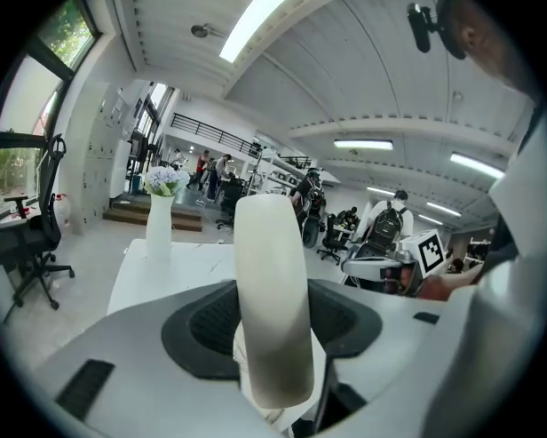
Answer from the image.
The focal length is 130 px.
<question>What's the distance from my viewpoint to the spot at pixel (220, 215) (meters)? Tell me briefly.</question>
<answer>Approximately 3.21 m.</answer>
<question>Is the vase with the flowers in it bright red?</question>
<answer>No, the vase is white.</answer>
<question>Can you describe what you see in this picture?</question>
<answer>I see a bright, open workspace with people and office chairs in the background, a vase of flowers on a white table, and a gripper holding a smooth, rounded white object up close.</answer>
